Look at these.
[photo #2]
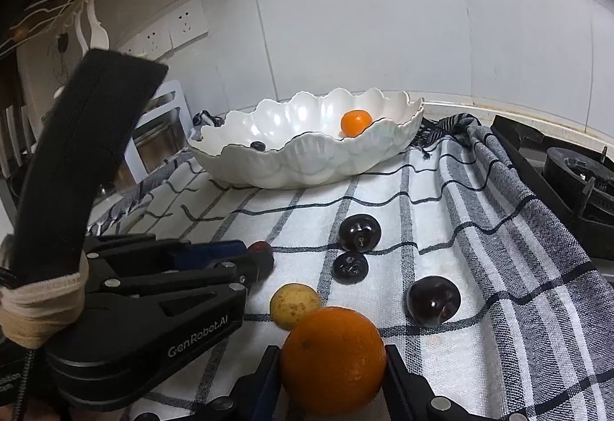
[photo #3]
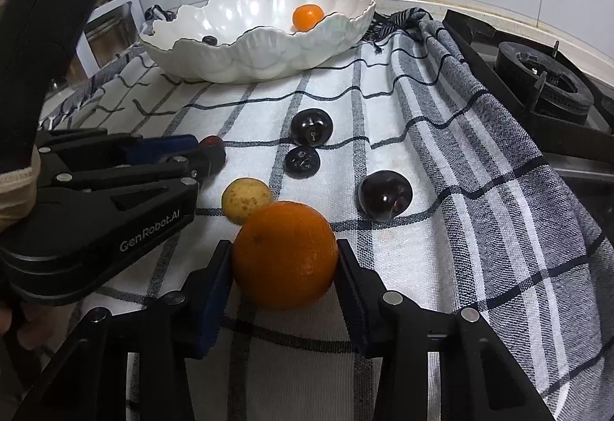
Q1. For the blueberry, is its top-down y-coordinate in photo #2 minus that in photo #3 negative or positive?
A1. Positive.

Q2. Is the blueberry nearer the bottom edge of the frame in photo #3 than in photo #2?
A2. No.

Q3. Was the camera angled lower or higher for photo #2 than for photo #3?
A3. Higher.

